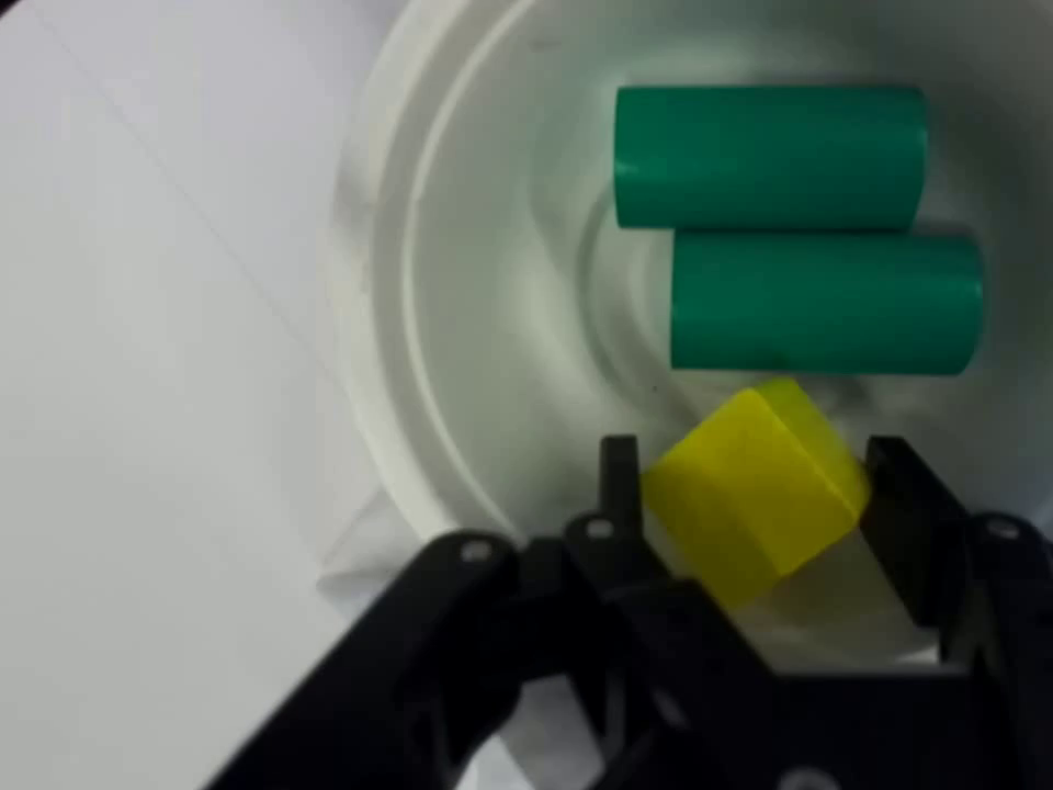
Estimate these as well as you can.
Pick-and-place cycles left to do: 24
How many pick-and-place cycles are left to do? There are 24 pick-and-place cycles left to do.
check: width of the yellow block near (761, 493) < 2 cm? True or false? false
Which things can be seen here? Two green cylinders, a yellow block, a round white container and a black gripper on a white surface.
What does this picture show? A black gripper is at a yellow block over a round white container that also holds two green cylinders, all on a white surface.
